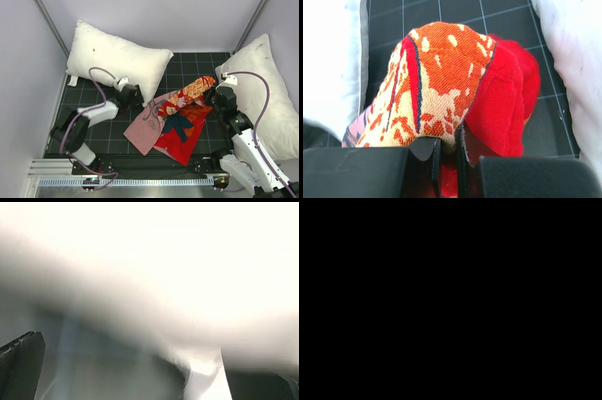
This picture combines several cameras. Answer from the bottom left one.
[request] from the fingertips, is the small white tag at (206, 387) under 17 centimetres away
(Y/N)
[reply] Y
